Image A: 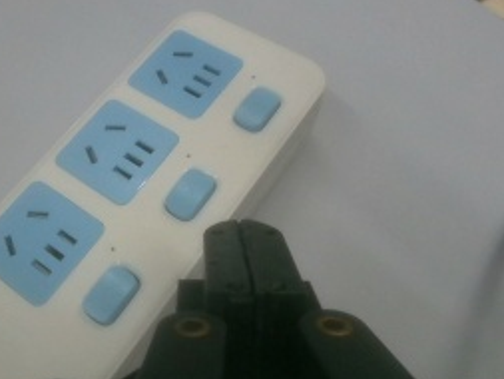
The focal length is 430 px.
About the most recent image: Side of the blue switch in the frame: left.
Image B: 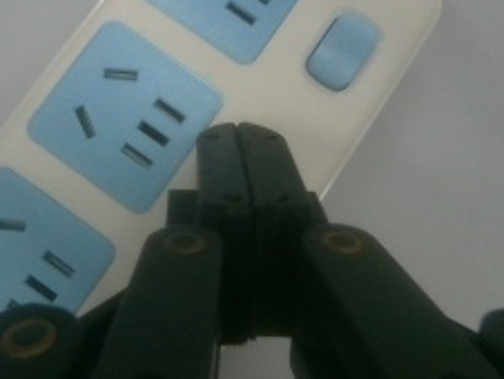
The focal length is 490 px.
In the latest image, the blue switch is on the right.
